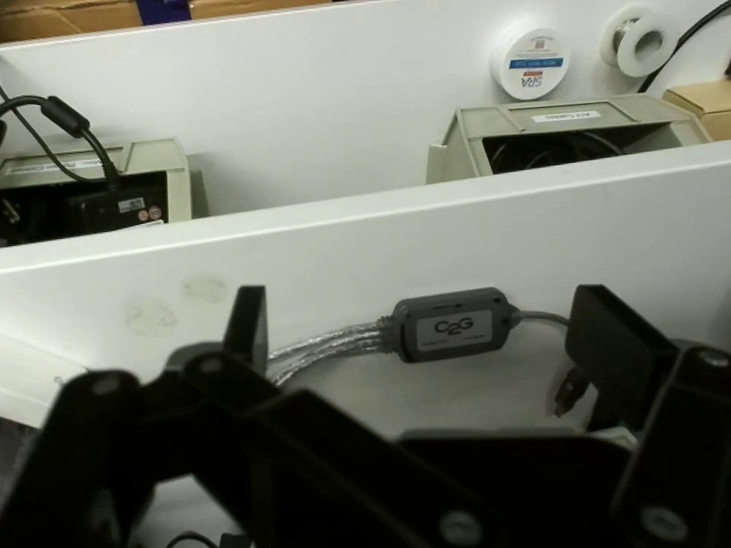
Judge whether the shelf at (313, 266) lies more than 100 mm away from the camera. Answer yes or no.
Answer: yes
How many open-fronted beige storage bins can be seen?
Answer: Two
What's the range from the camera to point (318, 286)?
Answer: 243 mm
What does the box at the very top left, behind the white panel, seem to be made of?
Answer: It seems to be made of brown cardboard.
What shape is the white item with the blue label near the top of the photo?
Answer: Round, like a disc
